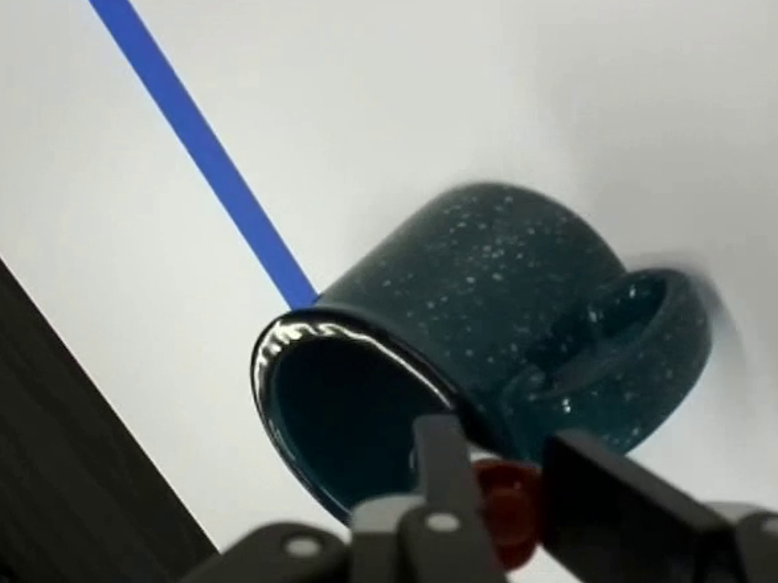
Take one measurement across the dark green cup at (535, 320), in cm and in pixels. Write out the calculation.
Real span ≈ 13.9 cm
Edge pixels: (253, 388), (693, 283)
Apparent span = √((693 - 253)² + (388 - 283)²) = 452 px
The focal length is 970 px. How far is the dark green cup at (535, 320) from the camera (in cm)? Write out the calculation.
Distance = focal length × real span / apparent span = 970 × 13.9 / 452 = 29.8 cm
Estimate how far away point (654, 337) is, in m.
0.280
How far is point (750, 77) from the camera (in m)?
0.256
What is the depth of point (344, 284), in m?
0.306
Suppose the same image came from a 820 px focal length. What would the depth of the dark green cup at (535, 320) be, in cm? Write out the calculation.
Distance = focal length × real span / apparent span = 820 × 13.9 / 452 = 25.2 cm
